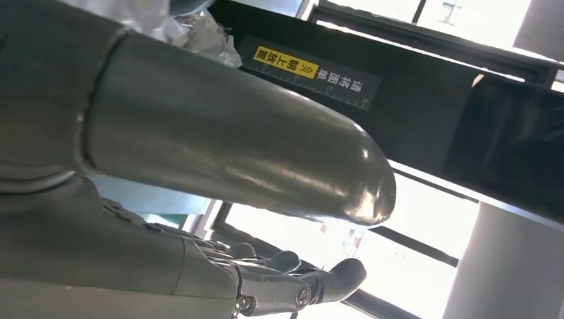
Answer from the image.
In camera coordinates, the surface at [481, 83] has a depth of 13.2 inches.
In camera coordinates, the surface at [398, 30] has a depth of 113.0 inches.
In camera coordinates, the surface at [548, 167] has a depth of 12.2 inches.
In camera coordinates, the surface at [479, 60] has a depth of 104.6 inches.
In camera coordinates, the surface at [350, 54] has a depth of 14.6 inches.
